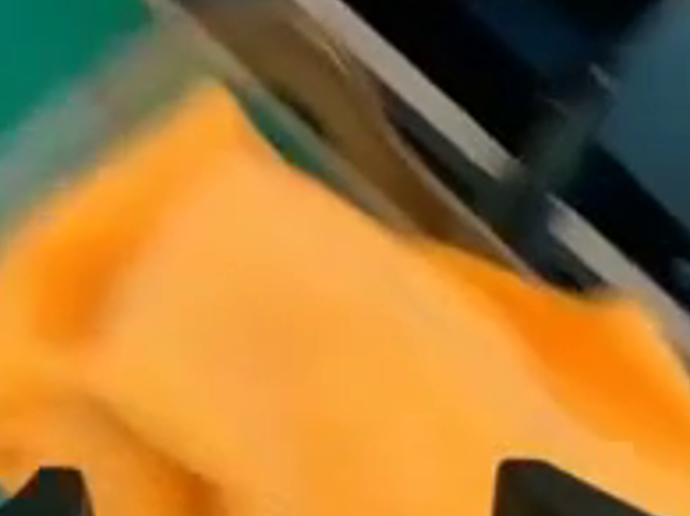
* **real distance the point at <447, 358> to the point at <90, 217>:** 92 mm
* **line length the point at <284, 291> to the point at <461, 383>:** 46 mm
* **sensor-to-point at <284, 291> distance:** 270 mm
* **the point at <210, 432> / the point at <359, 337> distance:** 41 mm
